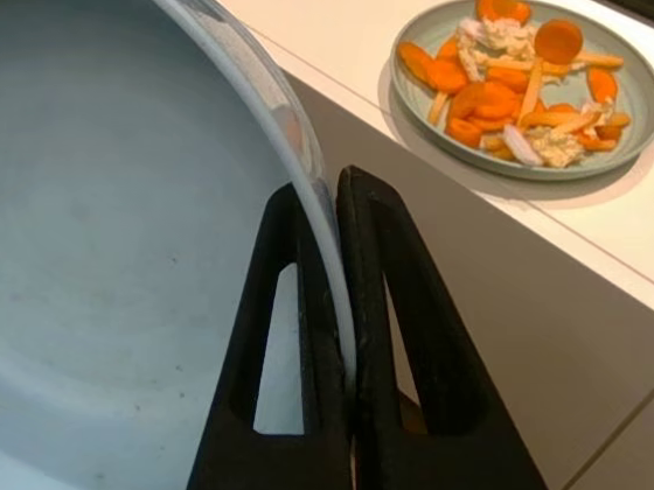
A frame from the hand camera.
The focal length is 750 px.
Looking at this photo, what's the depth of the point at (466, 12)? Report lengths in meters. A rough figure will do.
0.61 meters

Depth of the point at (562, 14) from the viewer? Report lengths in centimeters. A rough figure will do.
61 centimeters

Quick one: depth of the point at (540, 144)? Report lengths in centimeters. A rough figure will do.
51 centimeters

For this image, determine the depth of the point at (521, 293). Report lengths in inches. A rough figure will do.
21 inches

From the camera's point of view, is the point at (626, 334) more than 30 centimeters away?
Yes

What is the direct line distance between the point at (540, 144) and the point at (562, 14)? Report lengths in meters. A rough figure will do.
0.16 meters

